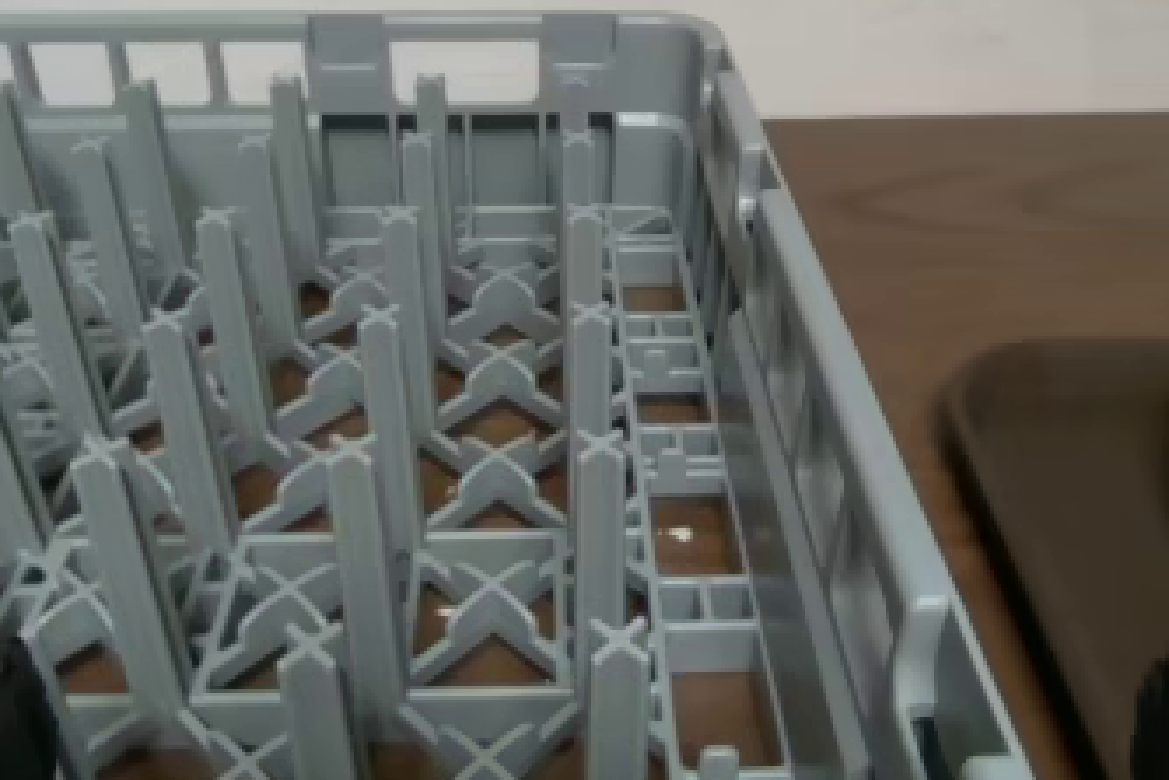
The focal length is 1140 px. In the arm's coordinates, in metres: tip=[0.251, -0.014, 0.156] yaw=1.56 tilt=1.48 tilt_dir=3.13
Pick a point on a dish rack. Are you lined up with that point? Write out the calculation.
Dish rack: pixel (306, 386)
Where the gripper would land if lowered straight down: below the image
Error right in the image ~ -0.097 m
Error up in the image ~ 0.268 m
Image right, in the arm's axes = (cos(yaw), sin(yaw)) = (cos(1.56), sin(1.56)) = (0.011, 1.000)
Image up, in the arm's axes = (-sin(yaw), cos(yaw)) = (-1.000, 0.011)
Move = error right * image right + error up * image up = -0.097 * (0.011, 1.000) + 0.268 * (-1.000, 0.011) = (-0.269, -0.094) m
New position = tip + move = (0.251, -0.014) + (-0.269, -0.094) = (-0.018, -0.108) m
Length of the move = sqrt((-0.269)**2 + (-0.094)**2) = 0.285 m
Lined up (within 0.02 m)? 0.285 >= 0.02, so no
